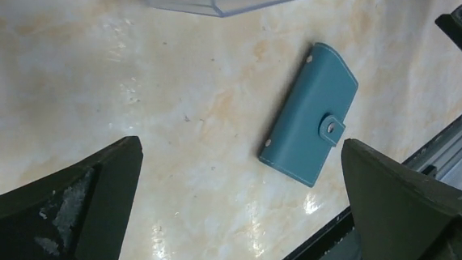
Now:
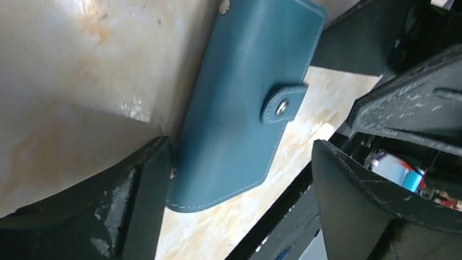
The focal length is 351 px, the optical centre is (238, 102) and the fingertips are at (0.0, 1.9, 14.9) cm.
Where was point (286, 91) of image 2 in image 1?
[333, 117]
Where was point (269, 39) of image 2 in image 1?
[328, 81]
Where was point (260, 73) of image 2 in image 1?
[321, 101]
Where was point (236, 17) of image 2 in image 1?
[314, 65]
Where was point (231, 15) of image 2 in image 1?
[312, 64]
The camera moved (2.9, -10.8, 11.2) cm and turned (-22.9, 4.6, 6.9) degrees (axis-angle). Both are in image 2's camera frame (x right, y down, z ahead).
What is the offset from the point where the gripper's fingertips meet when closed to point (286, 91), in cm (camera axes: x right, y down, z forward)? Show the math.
Same point in image 1: (333, 117)
Lens distortion: small
Corrected for the turn = (333, 117) rotated by (22.9, -4.6, -6.9) degrees = (301, -38)
Parallax in y = -38 − 91 = -129 px
Pixels from centre = -38 − 102 = -140 px
Depth = (focal length × move down − pixels from centre × move ahead) / parallax = (351 × (-10.8) − (-140) × 11.2) / (-129) = (-3790.8 − (-1568)) / (-129) = -2222.8 / (-129) = 17.2 cm
Right of the camera = (x − centre x) × depth / focal length = (286 − 238) × 17.2 / 351 = 2.4 cm
Down from the camera = (y − centre y) × depth / focal length = (91 − 102) × 17.2 / 351 = -0.5 cm
From the fingertips = (right, down, depth) − fingertips = (2.4, -0.5, 17.2) − (0.0, 1.9, 14.9) = (2.4, -2.4, 2.3) cm
Would closing now pinch that exact spot? no
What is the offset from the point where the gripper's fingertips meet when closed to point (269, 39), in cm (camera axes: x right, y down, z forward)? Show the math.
Same point in image 1: (328, 81)
Lens distortion: small
Corrected for the turn = (328, 81) rotated by (22.9, -4.6, -6.9) degrees = (294, -80)
Parallax in y = -80 − 39 = -119 px
Pixels from centre = -80 − 102 = -182 px
Depth = (focal length × move down − pixels from centre × move ahead) / parallax = (351 × (-10.8) − (-182) × 11.2) / (-119) = (-3790.8 − (-2038.4)) / (-119) = -1752.4 / (-119) = 14.7 cm
Right of the camera = (x − centre x) × depth / focal length = (269 − 238) × 14.7 / 351 = 1.3 cm
Down from the camera = (y − centre y) × depth / focal length = (39 − 102) × 14.7 / 351 = -2.6 cm
From the fingertips = (right, down, depth) − fingertips = (1.3, -2.6, 14.7) − (0.0, 1.9, 14.9) = (1.3, -4.5, -0.2) cm
Would closing now pinch that exact spot? no
